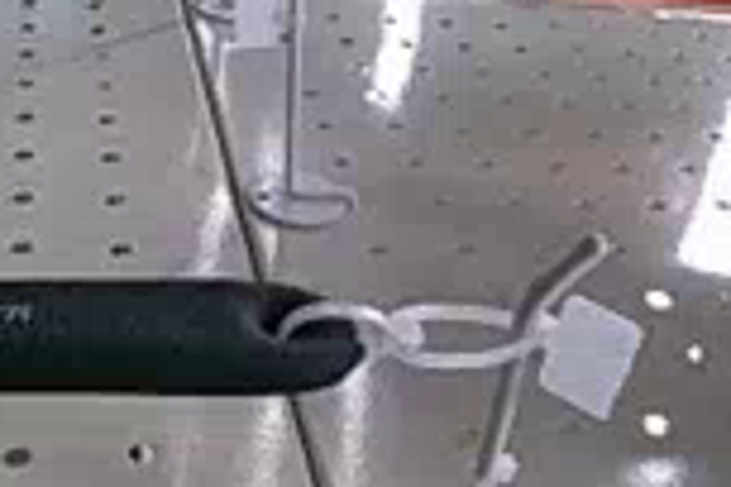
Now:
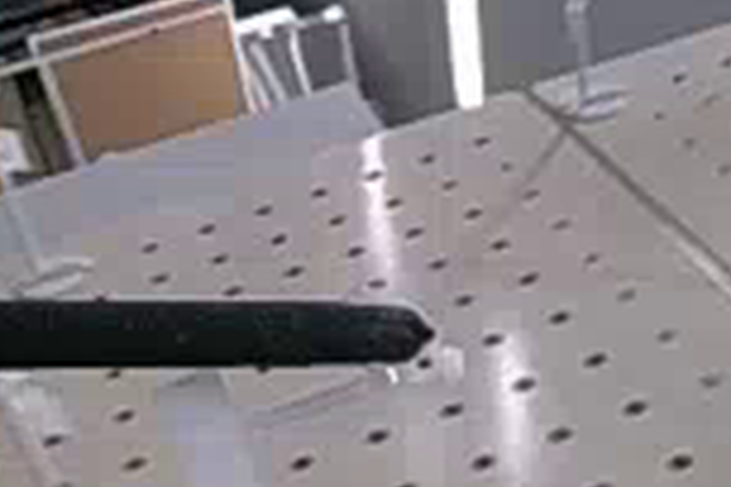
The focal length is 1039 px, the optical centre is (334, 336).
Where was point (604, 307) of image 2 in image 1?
[77, 161]
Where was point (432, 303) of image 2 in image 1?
out of view
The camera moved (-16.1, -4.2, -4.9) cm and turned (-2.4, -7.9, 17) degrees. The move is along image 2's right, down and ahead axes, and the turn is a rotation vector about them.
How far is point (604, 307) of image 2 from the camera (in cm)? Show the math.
In image 1: (77, 161)
Lens distortion: small
With the camera's turn undone = (77, 161) rotated by (2.4, 7.9, -17) degrees = (177, 182)
Parallax in x = 177 − 604 = -427 px
Pixels from centre = 177 − 334 = -157 px
Depth = (focal length × move right − pixels from centre × move ahead) ÷ parallax = (1039 × (-16.1) − (-157) × (-4.9)) ÷ (-427) = (-16727.9 − 769.3) ÷ (-427) = -17497.2 ÷ (-427) = 41.0 cm
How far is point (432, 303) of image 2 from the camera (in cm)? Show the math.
In image 1: out of view, so can't triangulate
Depth by eye ≈ 43.2 cm
